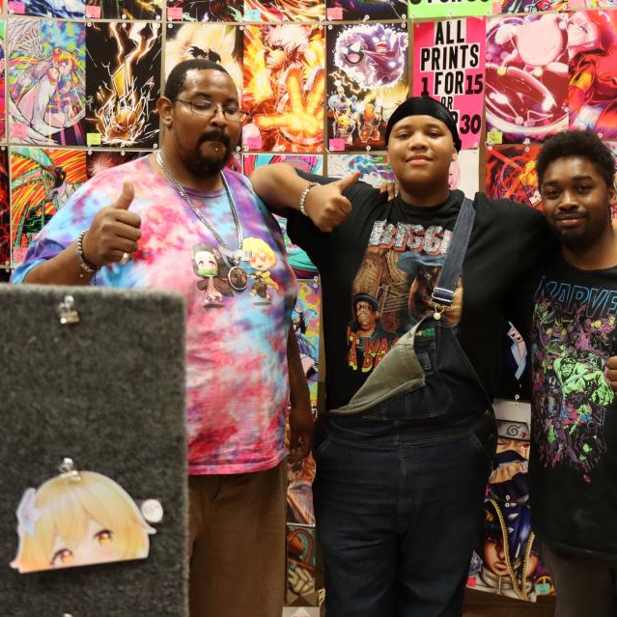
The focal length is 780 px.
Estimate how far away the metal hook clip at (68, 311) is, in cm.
89.9
